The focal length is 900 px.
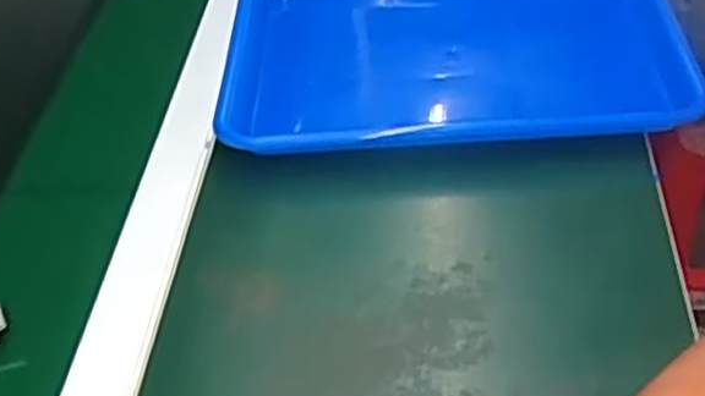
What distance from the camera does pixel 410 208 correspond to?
57.9cm

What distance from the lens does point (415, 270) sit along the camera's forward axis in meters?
0.527

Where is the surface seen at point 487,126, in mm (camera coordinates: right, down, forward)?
(89, -47, 584)

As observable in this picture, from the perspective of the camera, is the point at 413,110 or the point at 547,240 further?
the point at 413,110

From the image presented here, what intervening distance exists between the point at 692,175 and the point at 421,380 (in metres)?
0.755

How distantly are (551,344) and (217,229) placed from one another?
0.225m

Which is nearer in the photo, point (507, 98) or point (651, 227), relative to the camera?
point (651, 227)

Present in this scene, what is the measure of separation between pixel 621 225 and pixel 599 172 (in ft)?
0.167

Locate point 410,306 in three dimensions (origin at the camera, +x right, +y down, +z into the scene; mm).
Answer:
(33, 61, 511)

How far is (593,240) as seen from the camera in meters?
0.533

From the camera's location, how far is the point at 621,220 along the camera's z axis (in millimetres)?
543

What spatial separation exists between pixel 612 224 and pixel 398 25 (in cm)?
28.7

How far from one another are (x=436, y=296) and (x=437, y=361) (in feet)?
0.146

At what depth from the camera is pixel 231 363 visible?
49.4cm

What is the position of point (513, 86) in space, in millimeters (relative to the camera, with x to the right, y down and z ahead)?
(121, -84, 665)

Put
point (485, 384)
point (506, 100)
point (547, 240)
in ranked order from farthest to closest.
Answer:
point (506, 100) → point (547, 240) → point (485, 384)

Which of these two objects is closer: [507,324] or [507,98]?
[507,324]

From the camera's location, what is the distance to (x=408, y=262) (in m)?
0.532

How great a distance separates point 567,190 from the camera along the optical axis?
569 mm

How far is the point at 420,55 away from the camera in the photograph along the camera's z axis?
0.682m

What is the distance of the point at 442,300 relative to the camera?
509mm

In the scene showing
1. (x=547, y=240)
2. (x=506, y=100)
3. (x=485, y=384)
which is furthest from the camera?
(x=506, y=100)
